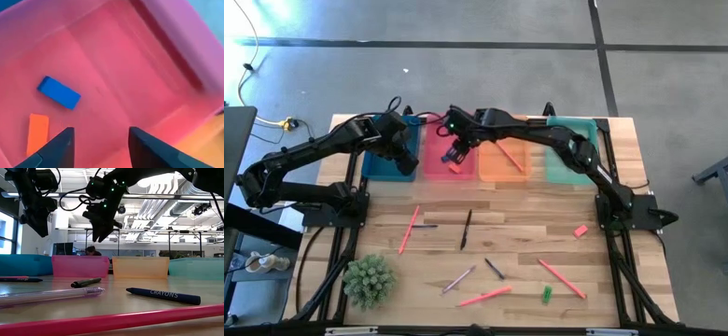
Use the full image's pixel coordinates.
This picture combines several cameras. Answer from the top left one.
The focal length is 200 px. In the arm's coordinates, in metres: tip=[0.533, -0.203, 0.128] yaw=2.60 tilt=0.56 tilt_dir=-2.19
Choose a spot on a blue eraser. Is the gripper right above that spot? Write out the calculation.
Blue eraser: pixel (59, 91)
Spot straight below the gripper: (89, 138)
Gap right in the image: about -0.036 m
Gap up in the image: about 0.053 m
Image right, in the arm's axes = (cos(yaw), sin(yaw)) = (cos(2.60), sin(2.60)) = (-0.857, 0.516)
Image up, in the arm's axes = (-sin(yaw), cos(yaw)) = (-0.516, -0.857)
Move = gap right * image right + gap up * image up = -0.036 * (-0.857, 0.516) + 0.053 * (-0.516, -0.857) = (0.004, -0.064) m
New position = tip + move = (0.533, -0.203) + (0.004, -0.064) = (0.537, -0.267) m
Distance to move = sqrt(0.004^2 + (-0.064)^2) = 0.064 m
Lined up (within 0.02 m)? 0.064 >= 0.02, so no
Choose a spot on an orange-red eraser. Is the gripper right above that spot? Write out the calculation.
Orange-red eraser: pixel (38, 131)
Spot straight below the gripper: (89, 138)
Gap right in the image: about -0.058 m
Gap up in the image: about 0.007 m
Image right, in the arm's axes = (cos(yaw), sin(yaw)) = (cos(2.60), sin(2.60)) = (-0.857, 0.516)
Image up, in the arm's axes = (-sin(yaw), cos(yaw)) = (-0.516, -0.857)
Move = gap right * image right + gap up * image up = -0.058 * (-0.857, 0.516) + 0.007 * (-0.516, -0.857) = (0.046, -0.036) m
New position = tip + move = (0.533, -0.203) + (0.046, -0.036) = (0.579, -0.239) m
Distance to move = sqrt(0.046^2 + (-0.036)^2) = 0.058 m
Lined up (within 0.02 m)? 0.058 >= 0.02, so no
